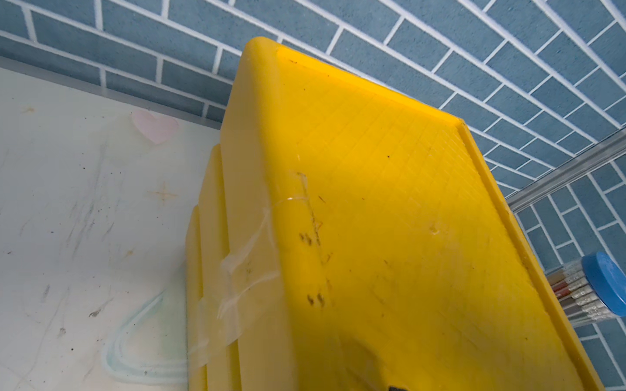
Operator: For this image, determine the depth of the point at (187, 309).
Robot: 26.0 centimeters
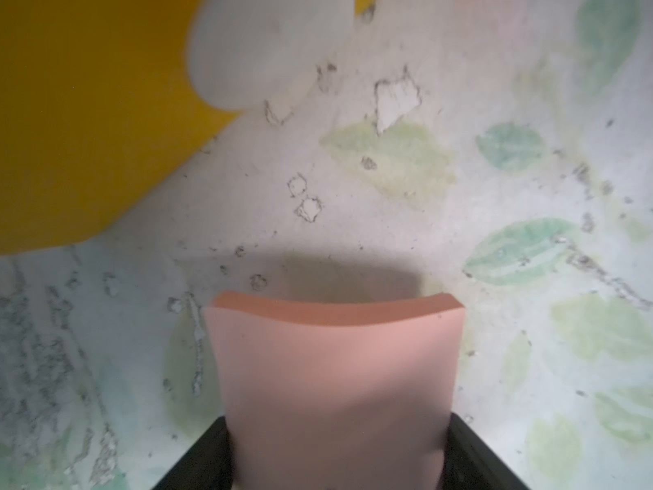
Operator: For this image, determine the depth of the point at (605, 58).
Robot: 8.1 centimeters
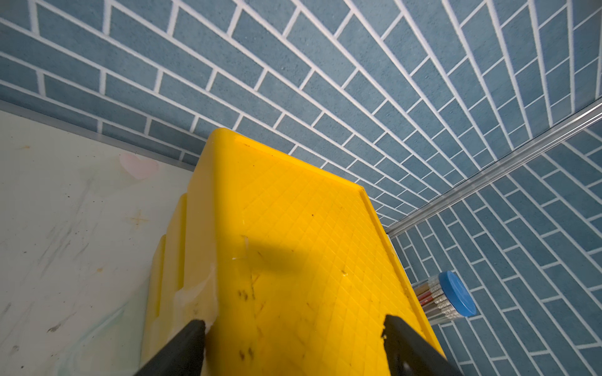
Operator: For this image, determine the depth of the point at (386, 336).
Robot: 9.0 centimeters
